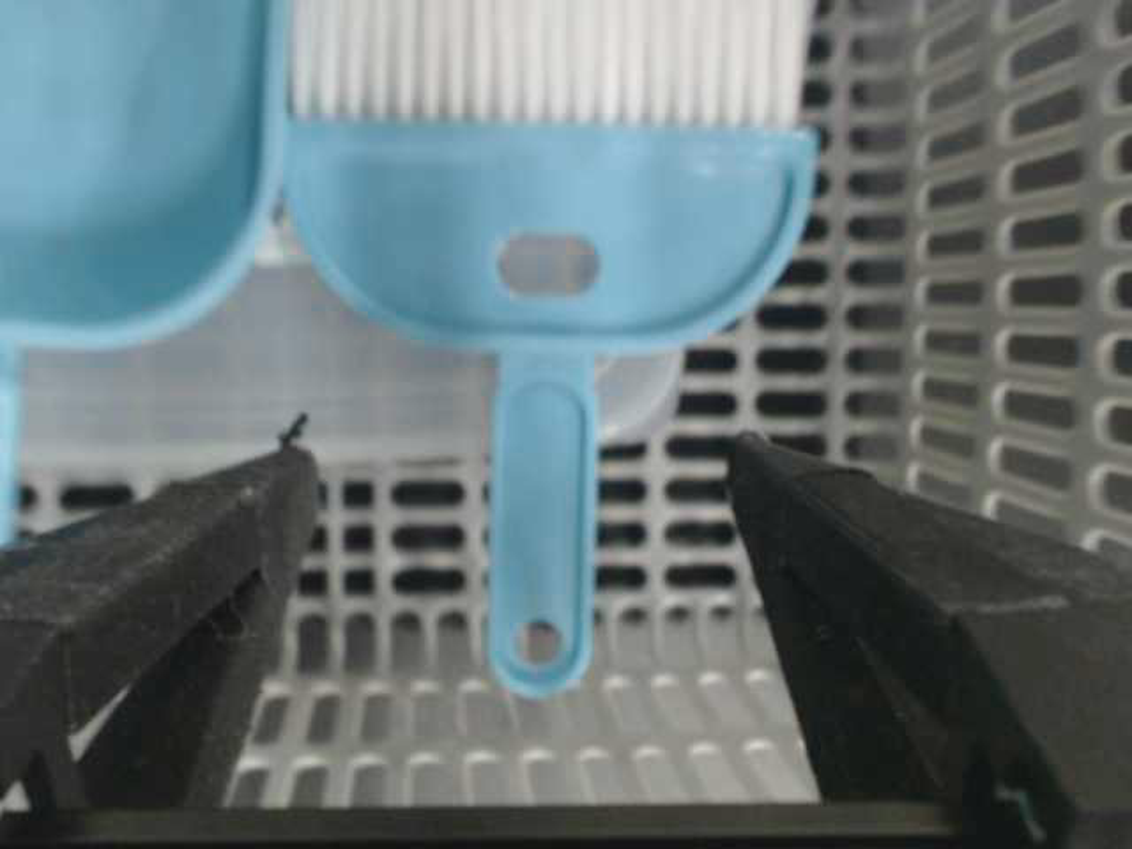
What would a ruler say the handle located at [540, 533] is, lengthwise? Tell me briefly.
The true length of the handle located at [540, 533], not its pixel size, is 8.4 centimeters.
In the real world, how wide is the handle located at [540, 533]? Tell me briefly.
The width across the handle located at [540, 533] works out to 2.6 centimeters.
